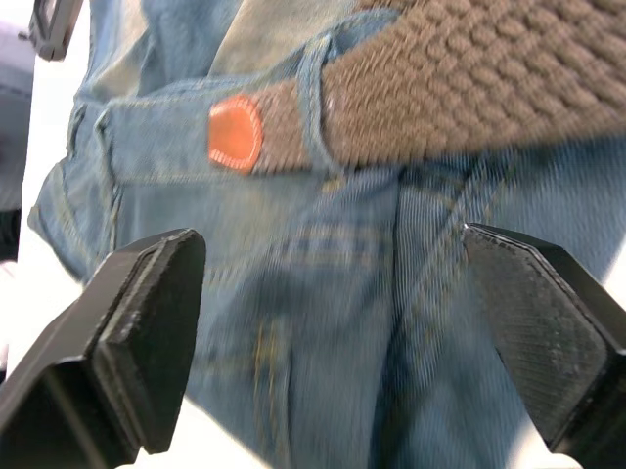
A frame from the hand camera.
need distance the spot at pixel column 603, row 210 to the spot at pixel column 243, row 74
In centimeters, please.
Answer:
14
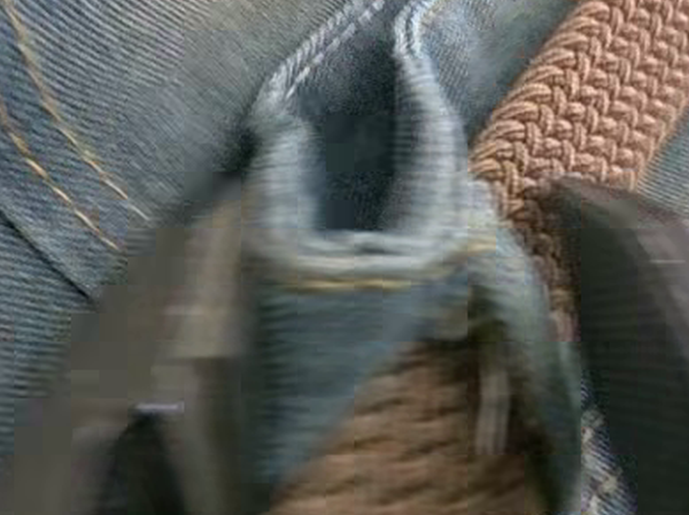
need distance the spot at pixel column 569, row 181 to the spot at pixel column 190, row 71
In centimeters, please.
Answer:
5
